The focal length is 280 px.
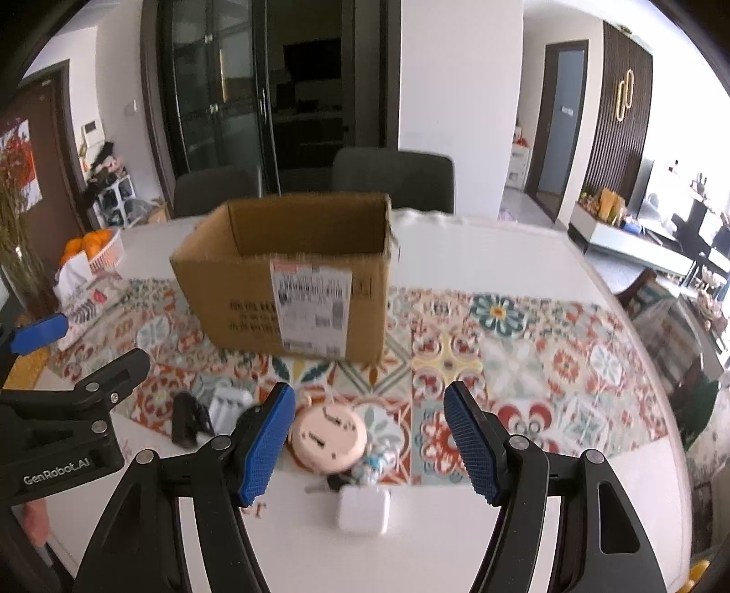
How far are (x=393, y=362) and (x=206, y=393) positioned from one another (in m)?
0.240

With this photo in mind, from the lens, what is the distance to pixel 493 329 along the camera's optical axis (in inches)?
14.86

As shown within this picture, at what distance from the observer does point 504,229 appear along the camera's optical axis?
0.603 metres

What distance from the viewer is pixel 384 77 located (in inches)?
41.73

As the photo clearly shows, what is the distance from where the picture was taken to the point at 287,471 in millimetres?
242

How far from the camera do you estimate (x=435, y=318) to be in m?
0.394

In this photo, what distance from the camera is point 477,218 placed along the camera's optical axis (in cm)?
63.5

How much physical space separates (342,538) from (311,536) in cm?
2.8

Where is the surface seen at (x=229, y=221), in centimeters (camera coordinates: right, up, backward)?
(-20.3, 13.5, -35.8)

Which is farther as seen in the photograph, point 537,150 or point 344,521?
point 537,150

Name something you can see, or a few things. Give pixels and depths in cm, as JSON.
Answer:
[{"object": "small white box", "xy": [364, 507], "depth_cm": 19.6}]

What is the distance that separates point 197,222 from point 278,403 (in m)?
0.777

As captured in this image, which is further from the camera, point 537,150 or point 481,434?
point 537,150

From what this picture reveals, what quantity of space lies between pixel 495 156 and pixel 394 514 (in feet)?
5.098

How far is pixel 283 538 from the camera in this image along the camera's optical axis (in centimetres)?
19.1

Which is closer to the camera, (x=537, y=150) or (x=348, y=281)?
(x=348, y=281)

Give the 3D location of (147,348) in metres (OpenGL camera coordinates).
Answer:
(-0.354, -0.054, -0.344)

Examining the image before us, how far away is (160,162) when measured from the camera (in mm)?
1267
